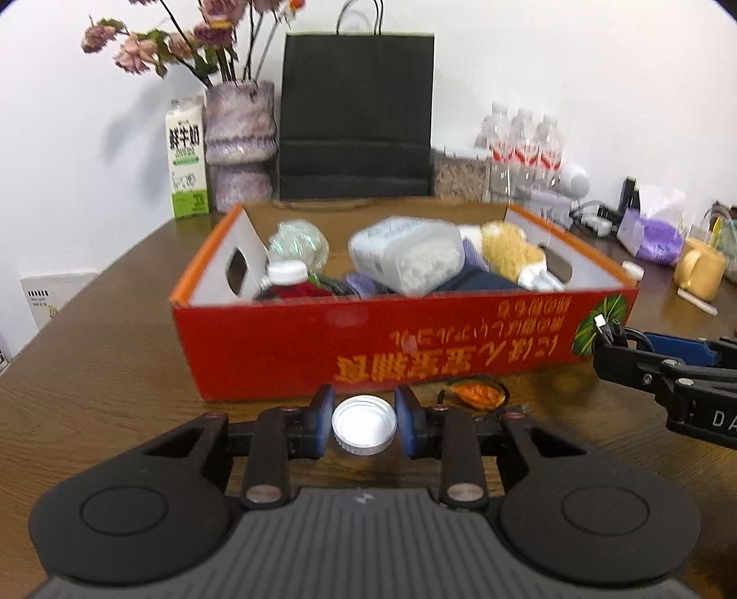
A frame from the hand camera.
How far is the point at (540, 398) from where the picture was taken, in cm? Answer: ~21.1cm
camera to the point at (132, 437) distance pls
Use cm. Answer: ~16.8cm
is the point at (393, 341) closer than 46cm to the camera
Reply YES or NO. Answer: YES
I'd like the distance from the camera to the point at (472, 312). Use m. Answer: ~0.189m
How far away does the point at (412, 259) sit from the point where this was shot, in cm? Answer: ~26.0cm
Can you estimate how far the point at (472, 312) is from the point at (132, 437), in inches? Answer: ~8.7in
